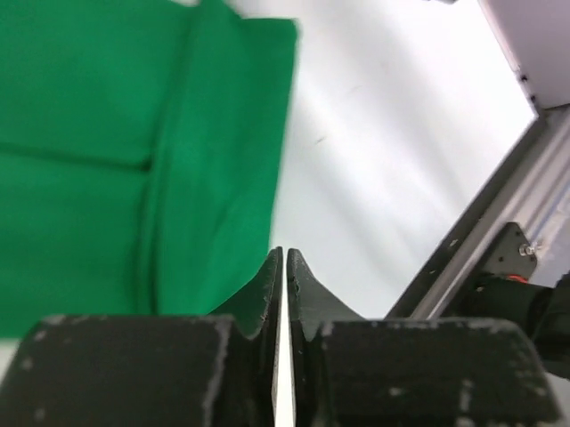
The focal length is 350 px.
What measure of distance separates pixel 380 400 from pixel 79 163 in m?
0.227

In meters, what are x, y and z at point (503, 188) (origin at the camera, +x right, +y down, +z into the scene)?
(0.254, -0.033, 0.407)

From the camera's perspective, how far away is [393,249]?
32.5 centimetres

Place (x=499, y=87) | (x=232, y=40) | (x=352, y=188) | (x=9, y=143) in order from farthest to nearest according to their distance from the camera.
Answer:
1. (x=499, y=87)
2. (x=352, y=188)
3. (x=232, y=40)
4. (x=9, y=143)

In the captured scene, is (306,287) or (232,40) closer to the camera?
(306,287)

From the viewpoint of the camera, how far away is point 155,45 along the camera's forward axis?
0.747ft

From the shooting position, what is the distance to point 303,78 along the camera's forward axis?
0.280 meters

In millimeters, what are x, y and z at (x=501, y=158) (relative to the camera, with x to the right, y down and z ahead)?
(244, -66, 394)

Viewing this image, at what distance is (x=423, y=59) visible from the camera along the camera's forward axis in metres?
0.337

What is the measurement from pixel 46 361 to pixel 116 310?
0.211 m

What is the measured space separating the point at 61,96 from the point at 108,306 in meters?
0.130

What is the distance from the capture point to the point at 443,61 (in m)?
0.349

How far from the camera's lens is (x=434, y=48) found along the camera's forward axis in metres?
0.344

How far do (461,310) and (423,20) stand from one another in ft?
0.964

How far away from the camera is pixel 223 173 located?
248 millimetres

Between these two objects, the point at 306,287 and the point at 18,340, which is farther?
the point at 18,340

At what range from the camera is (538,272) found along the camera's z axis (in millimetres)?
420

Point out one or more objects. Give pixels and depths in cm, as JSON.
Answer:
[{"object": "green shirt", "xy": [89, 133], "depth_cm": 21.0}]
